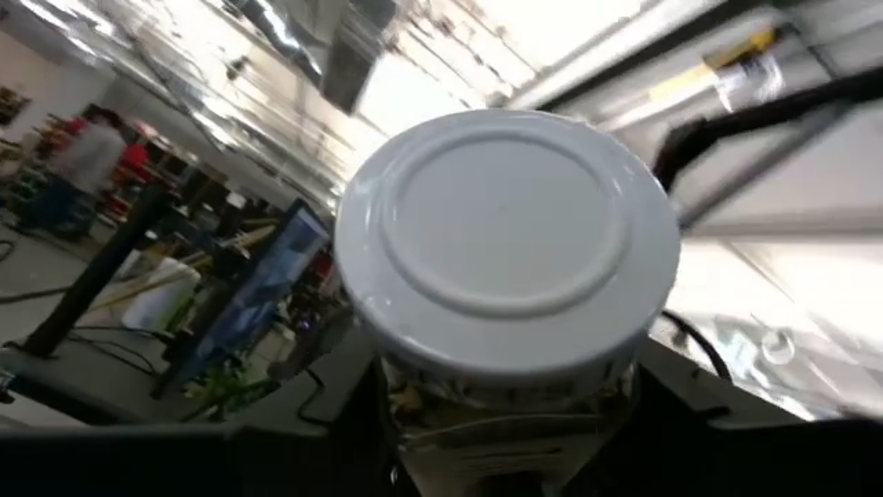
Prompt: Can I get the width of the lid at (x=507, y=243)? Measure in inches.
Response: 1.7 inches

Prompt: What depth does the camera see the lid at (x=507, y=243) at? Measure in inches.
Response: 2.2 inches

